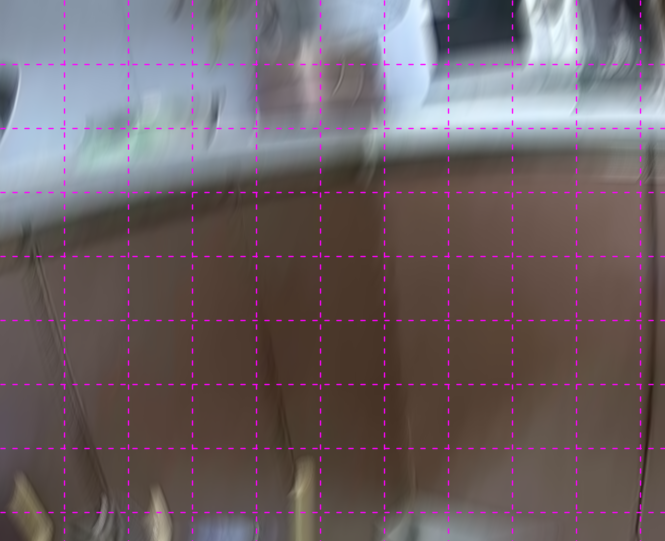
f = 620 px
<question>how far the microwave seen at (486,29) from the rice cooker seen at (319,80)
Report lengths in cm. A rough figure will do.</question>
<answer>41</answer>
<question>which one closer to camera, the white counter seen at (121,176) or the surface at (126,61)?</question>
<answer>white counter seen at (121,176)</answer>
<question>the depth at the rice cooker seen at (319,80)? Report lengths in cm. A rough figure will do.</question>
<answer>135</answer>
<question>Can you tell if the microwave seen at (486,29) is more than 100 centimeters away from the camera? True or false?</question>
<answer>True.</answer>
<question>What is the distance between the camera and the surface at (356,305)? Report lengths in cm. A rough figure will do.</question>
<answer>101</answer>
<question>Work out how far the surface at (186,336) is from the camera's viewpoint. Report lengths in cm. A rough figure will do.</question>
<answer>74</answer>
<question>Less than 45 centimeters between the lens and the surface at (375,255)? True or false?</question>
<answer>False.</answer>
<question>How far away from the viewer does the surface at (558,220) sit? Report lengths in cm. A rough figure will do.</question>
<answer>86</answer>
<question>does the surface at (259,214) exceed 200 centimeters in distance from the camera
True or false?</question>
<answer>False.</answer>
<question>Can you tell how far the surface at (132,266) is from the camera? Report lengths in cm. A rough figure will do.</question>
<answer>67</answer>
